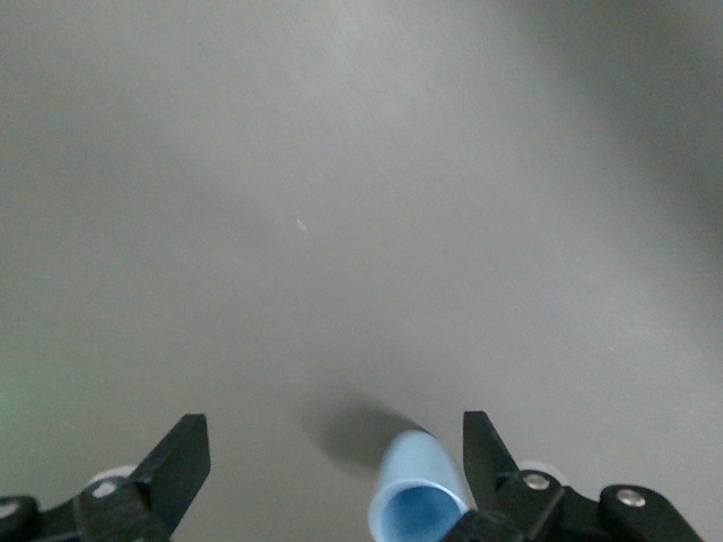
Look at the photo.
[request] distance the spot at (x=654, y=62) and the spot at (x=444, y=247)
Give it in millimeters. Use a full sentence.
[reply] The spot at (x=654, y=62) and the spot at (x=444, y=247) sit about 238 millimetres from each other.
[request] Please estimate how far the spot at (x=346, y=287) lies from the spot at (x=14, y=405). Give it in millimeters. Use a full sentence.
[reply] Taking depth into account, the spot at (x=346, y=287) and the spot at (x=14, y=405) are 403 millimetres apart.
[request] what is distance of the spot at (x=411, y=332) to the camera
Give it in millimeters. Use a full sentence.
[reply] The spot at (x=411, y=332) has a depth from the camera of 430 millimetres.
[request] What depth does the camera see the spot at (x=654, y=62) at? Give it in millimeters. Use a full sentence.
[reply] The distance from the camera to the spot at (x=654, y=62) is 374 millimetres.
